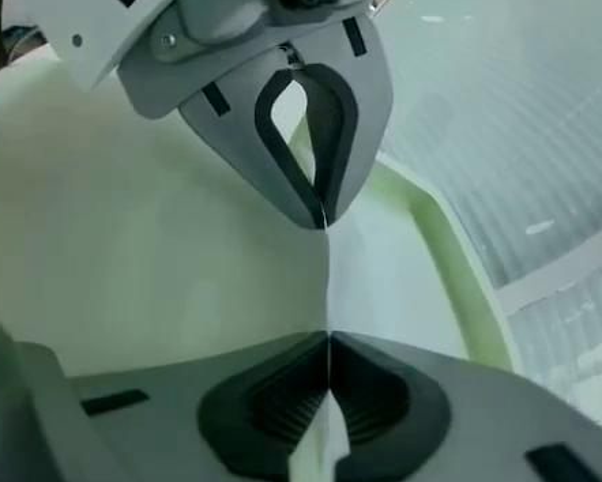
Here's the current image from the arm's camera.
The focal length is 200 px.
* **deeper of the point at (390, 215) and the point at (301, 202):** the point at (390, 215)
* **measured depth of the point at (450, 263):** 20.6 cm
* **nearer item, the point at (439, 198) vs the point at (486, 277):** the point at (486, 277)
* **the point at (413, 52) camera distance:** 37.7 cm
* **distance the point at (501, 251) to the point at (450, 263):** 9.9 cm
